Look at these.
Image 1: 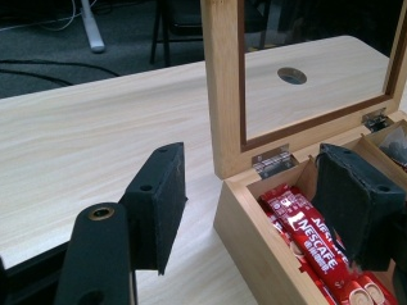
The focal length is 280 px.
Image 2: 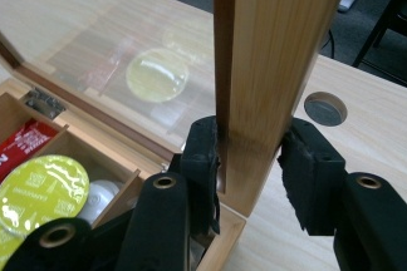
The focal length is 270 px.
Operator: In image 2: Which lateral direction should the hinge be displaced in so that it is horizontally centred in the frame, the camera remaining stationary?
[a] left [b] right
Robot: b
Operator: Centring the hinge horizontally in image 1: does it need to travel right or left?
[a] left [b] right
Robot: a
